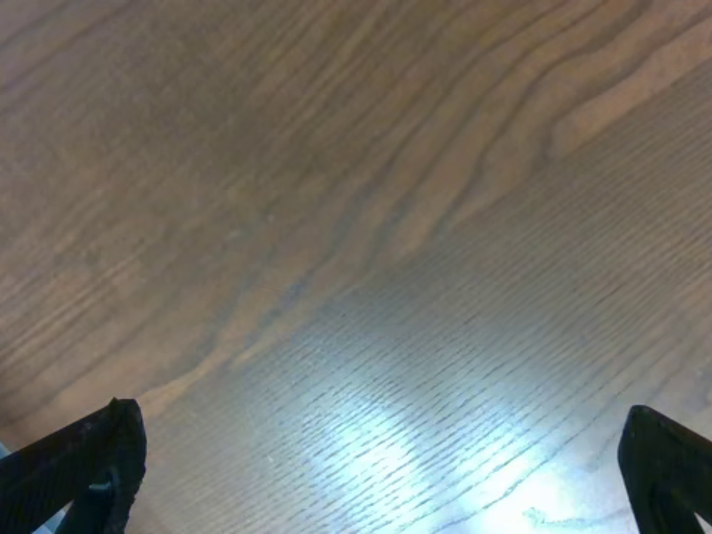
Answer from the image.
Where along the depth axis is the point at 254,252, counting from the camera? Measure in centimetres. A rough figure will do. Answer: approximately 28 cm
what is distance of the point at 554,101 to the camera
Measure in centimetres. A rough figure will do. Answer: approximately 25 cm
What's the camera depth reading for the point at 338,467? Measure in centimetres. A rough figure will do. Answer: approximately 30 cm
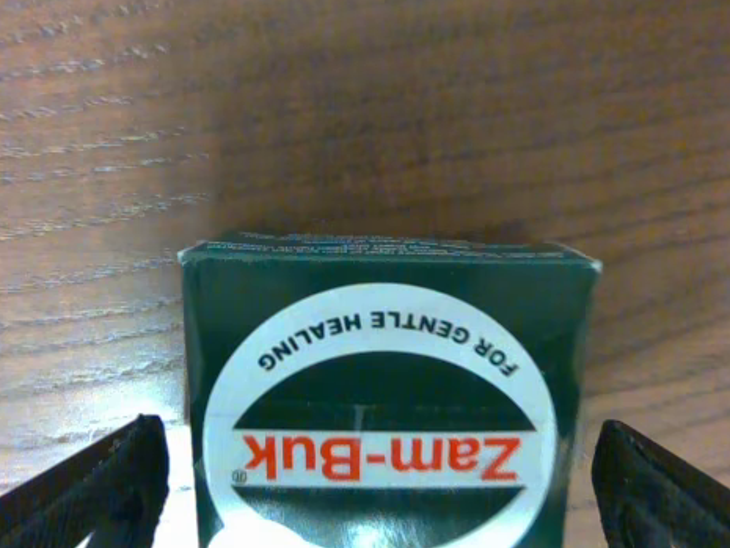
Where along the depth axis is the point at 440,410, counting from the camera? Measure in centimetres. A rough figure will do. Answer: approximately 8 cm
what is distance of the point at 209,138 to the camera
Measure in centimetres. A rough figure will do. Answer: approximately 10 cm
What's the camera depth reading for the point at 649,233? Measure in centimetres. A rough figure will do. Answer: approximately 10 cm
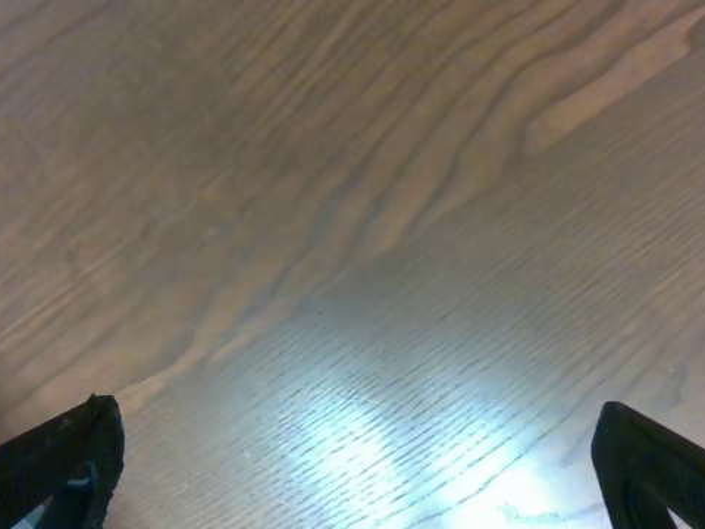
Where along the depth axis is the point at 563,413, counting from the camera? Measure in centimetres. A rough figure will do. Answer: approximately 29 cm
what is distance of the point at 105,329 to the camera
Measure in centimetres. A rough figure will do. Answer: approximately 29 cm
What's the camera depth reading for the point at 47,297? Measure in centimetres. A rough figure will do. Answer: approximately 29 cm
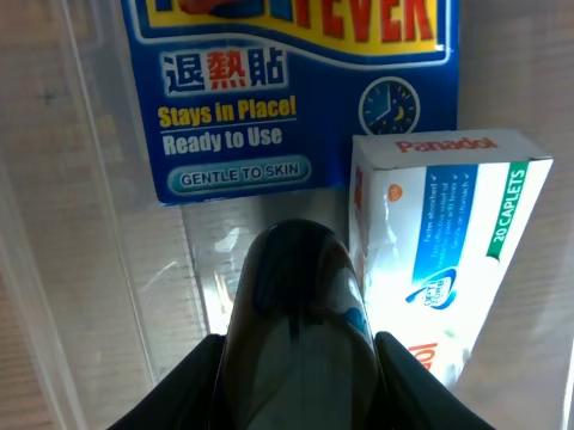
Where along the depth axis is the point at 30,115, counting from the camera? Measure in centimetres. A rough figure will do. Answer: approximately 14 cm
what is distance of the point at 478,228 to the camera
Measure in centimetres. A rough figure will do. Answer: approximately 11 cm
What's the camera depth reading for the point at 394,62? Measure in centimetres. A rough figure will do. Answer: approximately 12 cm
